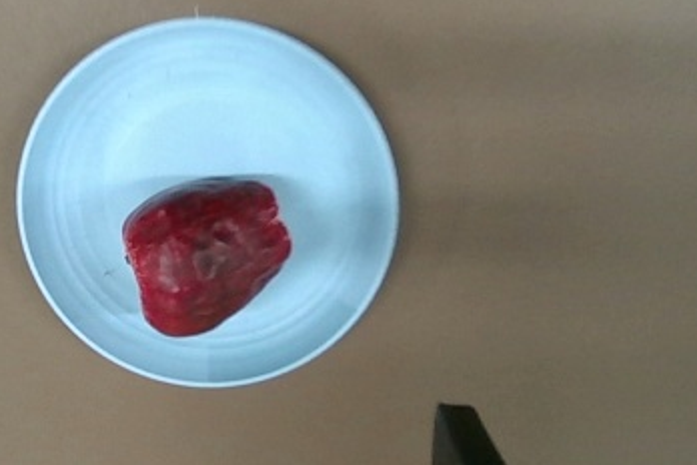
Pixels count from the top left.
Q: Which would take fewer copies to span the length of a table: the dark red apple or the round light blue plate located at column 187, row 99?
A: the round light blue plate
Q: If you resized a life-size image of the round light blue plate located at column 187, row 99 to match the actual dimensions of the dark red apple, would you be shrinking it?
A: yes
